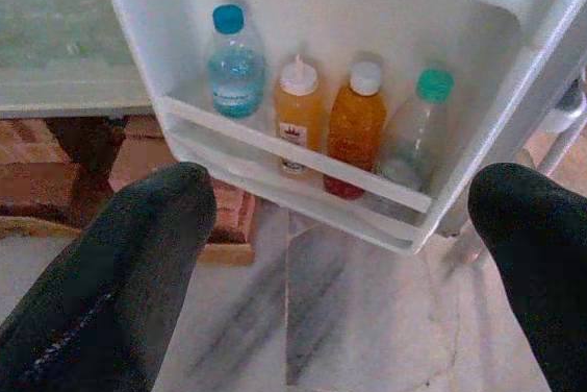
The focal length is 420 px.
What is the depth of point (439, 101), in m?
0.351
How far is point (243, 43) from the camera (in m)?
0.408
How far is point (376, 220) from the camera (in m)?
0.460
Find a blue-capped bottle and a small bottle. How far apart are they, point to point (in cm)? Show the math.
Blue-capped bottle: pixel (235, 66), depth ≈ 41.9 cm
Small bottle: pixel (298, 95), depth ≈ 40.4 cm
Difference in the image plane ≈ 7.0 cm
Depth difference = 41.9 - 40.4 = 1.5 cm
Distance = sqrt(difference in the image plane^2 + depth difference^2) = sqrt(7.0^2 + 1.5^2) = 7.2 cm
